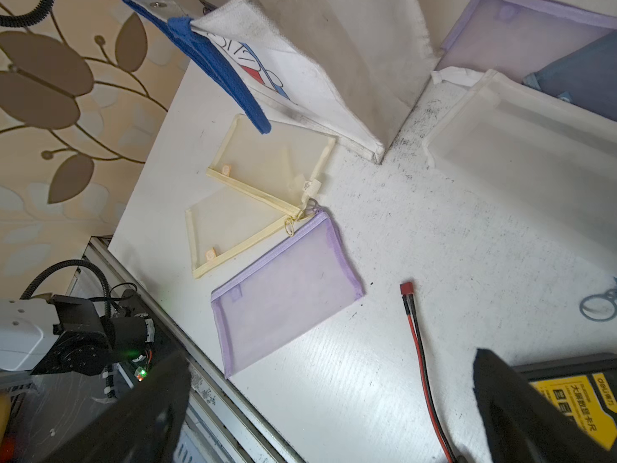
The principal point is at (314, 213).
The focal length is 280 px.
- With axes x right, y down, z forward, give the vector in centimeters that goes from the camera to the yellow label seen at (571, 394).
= (19.0, 13.4, 21.7)
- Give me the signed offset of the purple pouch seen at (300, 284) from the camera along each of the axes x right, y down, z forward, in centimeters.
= (-3.2, 9.3, 37.2)
